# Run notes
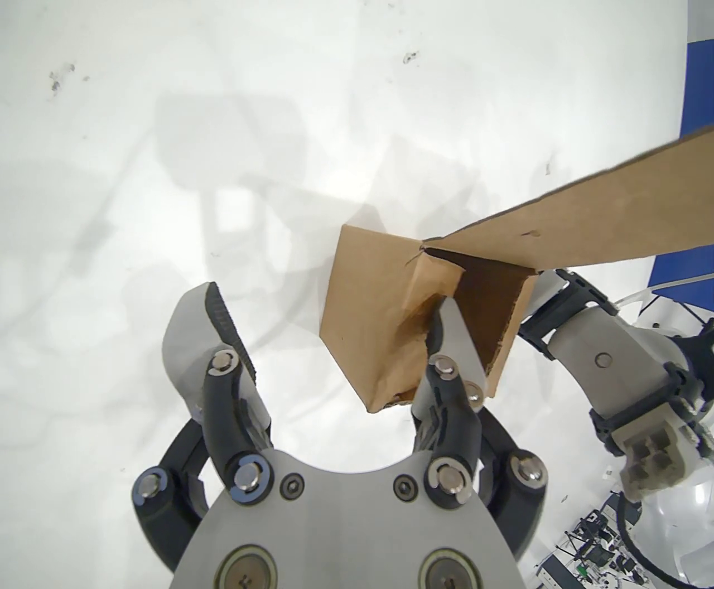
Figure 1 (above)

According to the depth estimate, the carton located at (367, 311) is 14.0 centimeters from the camera.
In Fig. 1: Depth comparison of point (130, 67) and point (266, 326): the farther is point (266, 326).
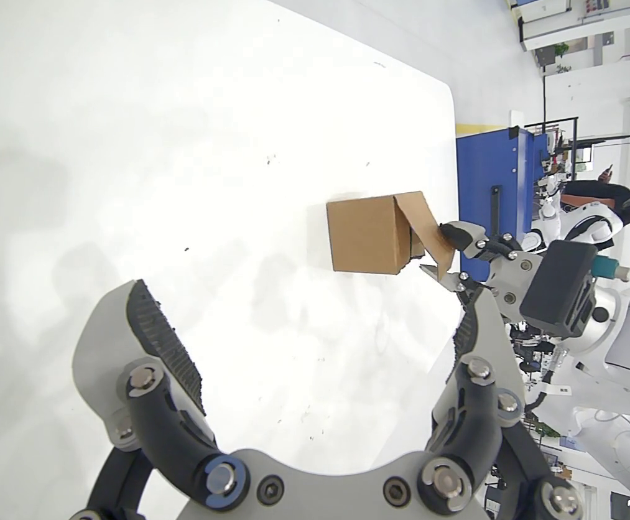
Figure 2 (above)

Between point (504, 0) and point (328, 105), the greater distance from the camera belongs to point (504, 0).
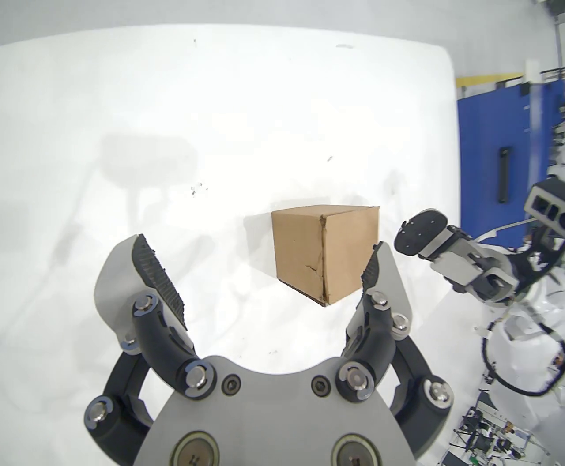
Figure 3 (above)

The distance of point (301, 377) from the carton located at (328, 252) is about 12.7 centimeters.
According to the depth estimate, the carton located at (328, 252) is 17.7 centimeters from the camera.
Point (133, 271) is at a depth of 7.9 centimeters.
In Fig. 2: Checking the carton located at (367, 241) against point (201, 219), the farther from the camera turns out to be the carton located at (367, 241).
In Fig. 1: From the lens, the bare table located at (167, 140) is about 12.1 centimeters away.
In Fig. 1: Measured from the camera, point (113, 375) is 14.6 centimeters away.
